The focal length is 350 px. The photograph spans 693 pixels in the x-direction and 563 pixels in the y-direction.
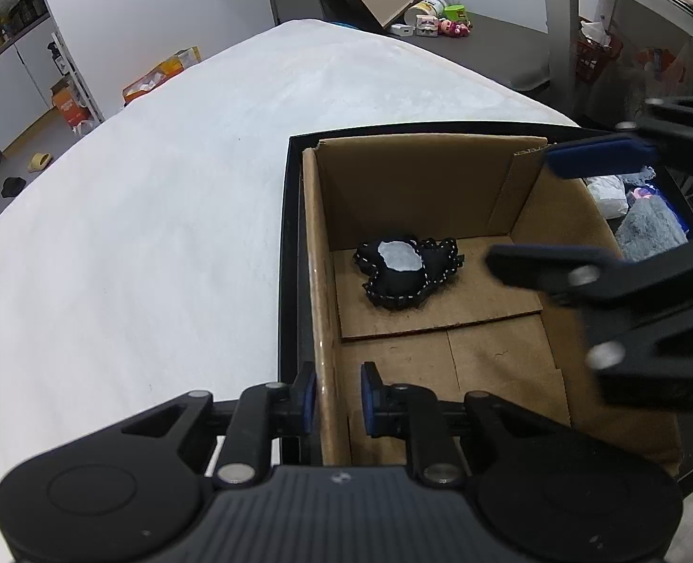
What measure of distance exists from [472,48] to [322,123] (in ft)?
1.386

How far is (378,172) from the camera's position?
0.197 m

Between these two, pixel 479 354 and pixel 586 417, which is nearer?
pixel 586 417

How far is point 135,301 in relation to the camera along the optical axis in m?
0.262

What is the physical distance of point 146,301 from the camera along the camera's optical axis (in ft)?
0.857

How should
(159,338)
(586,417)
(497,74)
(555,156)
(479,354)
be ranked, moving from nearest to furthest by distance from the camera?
(555,156), (586,417), (479,354), (159,338), (497,74)

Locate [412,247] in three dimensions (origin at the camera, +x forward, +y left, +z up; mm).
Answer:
(232, -44, 23)

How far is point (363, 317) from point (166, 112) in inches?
17.46

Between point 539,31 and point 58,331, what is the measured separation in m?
1.072

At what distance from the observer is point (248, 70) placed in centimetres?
46.7

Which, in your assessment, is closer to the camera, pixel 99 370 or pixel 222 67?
pixel 99 370

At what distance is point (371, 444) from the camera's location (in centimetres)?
18.2

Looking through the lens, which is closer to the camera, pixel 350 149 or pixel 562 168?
pixel 562 168

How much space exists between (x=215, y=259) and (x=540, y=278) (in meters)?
0.245

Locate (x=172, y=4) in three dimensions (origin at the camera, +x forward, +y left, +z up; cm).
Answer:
(96.3, 69.6, 113.2)

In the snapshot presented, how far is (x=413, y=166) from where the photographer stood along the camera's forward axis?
195 mm

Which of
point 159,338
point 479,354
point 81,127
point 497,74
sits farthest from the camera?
point 81,127

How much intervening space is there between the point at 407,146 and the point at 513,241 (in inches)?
4.84

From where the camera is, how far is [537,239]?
0.219 metres

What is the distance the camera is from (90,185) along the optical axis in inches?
14.48

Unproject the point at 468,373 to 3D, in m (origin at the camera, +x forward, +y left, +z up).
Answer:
(0.207, -0.076, -0.057)

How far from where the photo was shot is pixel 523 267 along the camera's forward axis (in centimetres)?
10.8

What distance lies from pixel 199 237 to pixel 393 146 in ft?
0.632
